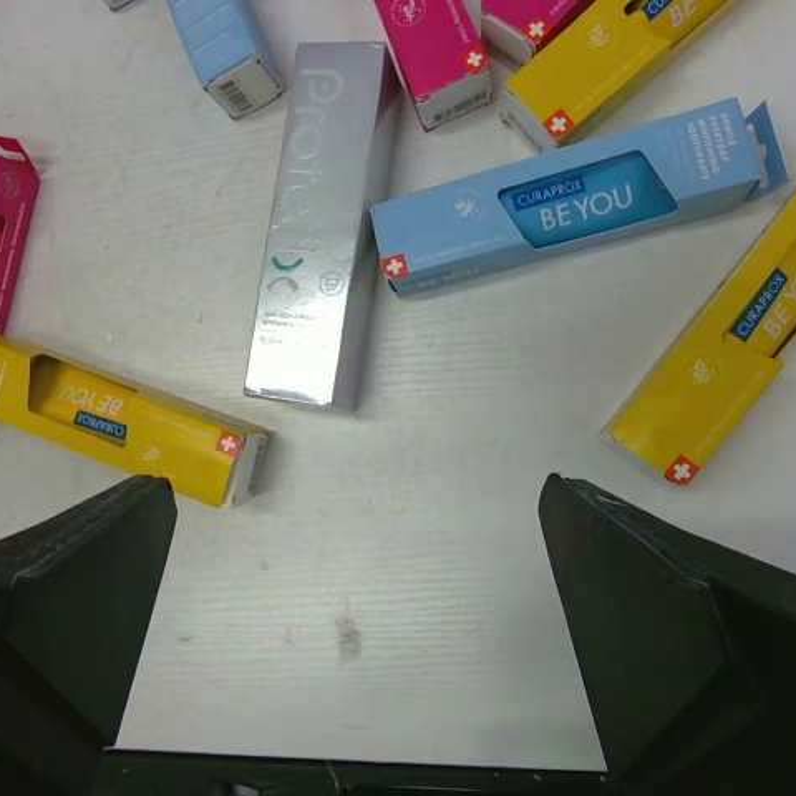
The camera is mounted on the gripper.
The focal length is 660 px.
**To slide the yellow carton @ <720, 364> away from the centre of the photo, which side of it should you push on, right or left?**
left

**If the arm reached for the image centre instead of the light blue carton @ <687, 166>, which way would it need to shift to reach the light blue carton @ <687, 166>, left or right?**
right

